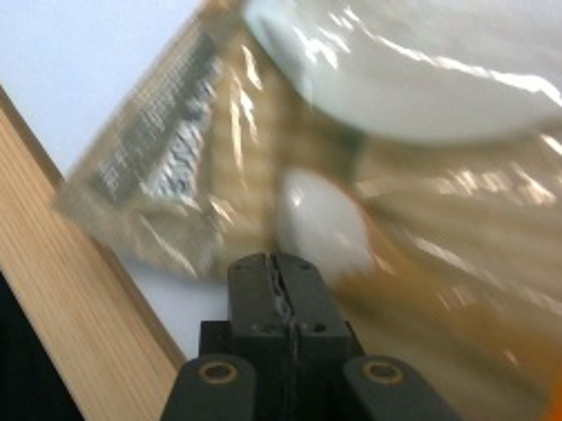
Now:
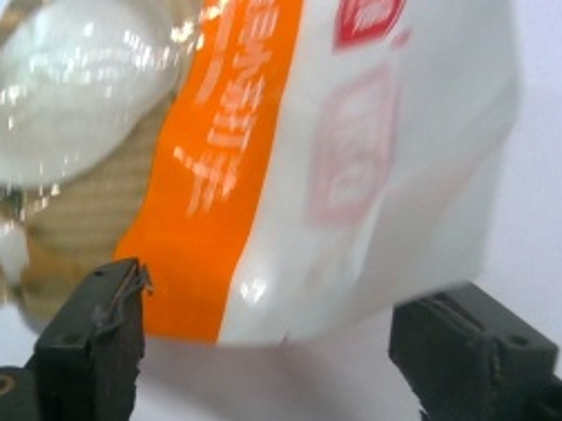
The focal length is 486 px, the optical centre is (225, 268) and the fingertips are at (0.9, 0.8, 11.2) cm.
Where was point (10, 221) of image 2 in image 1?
[329, 181]
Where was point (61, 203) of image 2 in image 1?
[439, 181]
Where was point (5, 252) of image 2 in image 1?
[314, 230]
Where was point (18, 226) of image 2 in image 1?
[346, 194]
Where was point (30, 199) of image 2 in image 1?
[378, 157]
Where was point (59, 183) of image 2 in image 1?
[439, 146]
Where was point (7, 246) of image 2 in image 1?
[322, 222]
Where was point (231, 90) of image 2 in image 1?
out of view
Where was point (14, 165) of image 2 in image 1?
[365, 93]
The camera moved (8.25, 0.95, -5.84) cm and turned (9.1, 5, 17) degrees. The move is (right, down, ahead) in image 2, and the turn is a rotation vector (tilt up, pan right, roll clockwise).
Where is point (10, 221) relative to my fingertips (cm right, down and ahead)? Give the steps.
Same point in image 1: (329, 181)
Lens distortion: small
Corrected for the turn = (329, 181) rotated by (-9.1, -5, -17) degrees = (267, 239)
Parallax in x = 267 − 10 = 257 px
Pixels from centre = 267 − 225 = 42 px
Depth = (focal length × move right − pixels from centre × move ahead) ÷ parallax = (486 × 8.25 − 42 × (-5.84)) ÷ 257 = (4009.5 − (-245.28)) ÷ 257 = 4254.78 ÷ 257 = 16.6 cm
Right of the camera = (x − centre x) × depth ÷ focal length = (10 − 225) × 16.6 ÷ 486 = -7.3 cm
Down from the camera = (y − centre y) × depth ÷ focal length = (221 − 268) × 16.6 ÷ 486 = -1.6 cm
Offset = (right, down, depth) − fingertips = (-7.3, -1.6, 16.6) − (0.9, 0.8, 11.2) = (-8.2, -2.4, 5.4) cm
If I closed now, would that point be between the fingertips? no
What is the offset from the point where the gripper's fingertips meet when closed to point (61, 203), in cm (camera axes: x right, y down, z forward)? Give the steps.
Same point in image 1: (439, 181)
Lens distortion: small
Corrected for the turn = (439, 181) rotated by (-9.1, -5, -17) degrees = (365, 210)
Parallax in x = 365 − 61 = 304 px
Pixels from centre = 365 − 225 = 140 px
Depth = (focal length × move right − pixels from centre × move ahead) ÷ parallax = (486 × 8.25 − 140 × (-5.84)) ÷ 304 = (4009.5 − (-817.6)) ÷ 304 = 4827.1 ÷ 304 = 15.9 cm
Right of the camera = (x − centre x) × depth ÷ focal length = (61 − 225) × 15.9 ÷ 486 = -5.4 cm
Down from the camera = (y − centre y) × depth ÷ focal length = (203 − 268) × 15.9 ÷ 486 = -2.1 cm
Offset = (right, down, depth) − fingertips = (-5.4, -2.1, 15.9) − (0.9, 0.8, 11.2) = (-6.3, -2.9, 4.7) cm
If I closed now, would that point be between the fingertips? no
